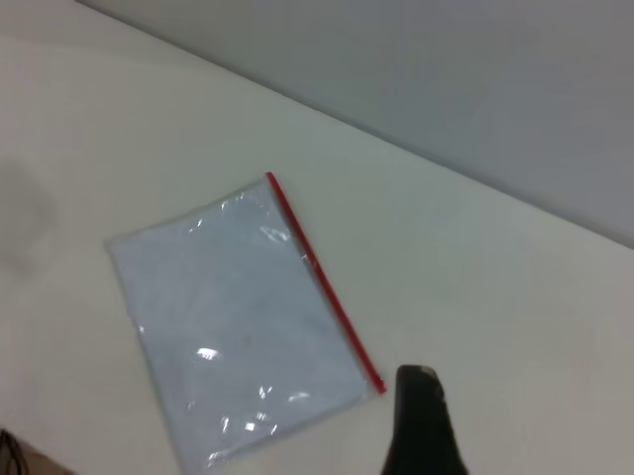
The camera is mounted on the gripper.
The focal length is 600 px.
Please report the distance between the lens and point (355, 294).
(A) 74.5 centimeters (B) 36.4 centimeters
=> (A)
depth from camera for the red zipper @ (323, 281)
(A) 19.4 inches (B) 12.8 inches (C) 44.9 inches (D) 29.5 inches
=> (D)
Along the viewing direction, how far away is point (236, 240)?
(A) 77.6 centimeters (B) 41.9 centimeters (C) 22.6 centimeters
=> (A)
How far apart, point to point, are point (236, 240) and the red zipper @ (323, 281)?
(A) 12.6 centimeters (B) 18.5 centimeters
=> (A)
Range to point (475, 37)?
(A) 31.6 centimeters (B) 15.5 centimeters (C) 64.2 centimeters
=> (C)
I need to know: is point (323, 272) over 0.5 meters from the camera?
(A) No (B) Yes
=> (B)
